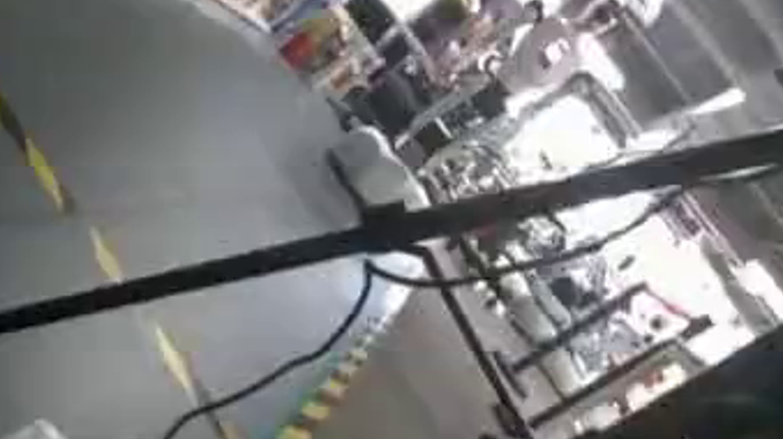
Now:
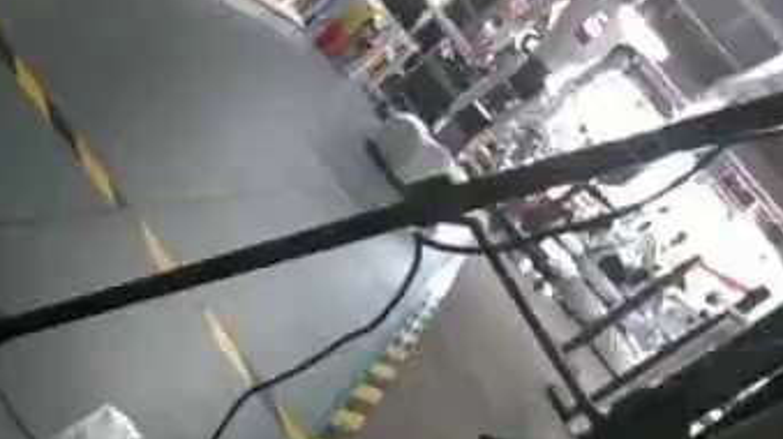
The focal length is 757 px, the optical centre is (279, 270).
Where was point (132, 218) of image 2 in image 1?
[81, 224]
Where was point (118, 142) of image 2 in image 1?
[71, 145]
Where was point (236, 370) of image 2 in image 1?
[182, 388]
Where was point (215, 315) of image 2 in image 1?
[164, 329]
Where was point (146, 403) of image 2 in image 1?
[83, 419]
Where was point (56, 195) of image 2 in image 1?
[1, 196]
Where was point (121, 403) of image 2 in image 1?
[55, 419]
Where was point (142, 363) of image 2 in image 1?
[81, 376]
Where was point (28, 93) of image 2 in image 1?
out of view
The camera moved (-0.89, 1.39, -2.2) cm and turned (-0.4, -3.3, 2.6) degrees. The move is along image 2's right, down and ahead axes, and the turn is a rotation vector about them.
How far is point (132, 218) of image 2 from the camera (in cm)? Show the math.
Same point in image 1: (81, 224)
Lens distortion: small
Corrected for the turn = (81, 224) rotated by (0.4, 3.3, -2.6) degrees = (125, 227)
Disparity in y = 227 − 218 = 9 px, too small to triangulate
Estimated depth ≈ 119.0 cm
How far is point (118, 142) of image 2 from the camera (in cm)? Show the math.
Same point in image 1: (71, 145)
Lens distortion: small
Corrected for the turn = (71, 145) rotated by (0.4, 3.3, -2.6) degrees = (112, 150)
Disparity in y = 150 − 142 = 8 px, too small to triangulate
Estimated depth ≈ 134.2 cm
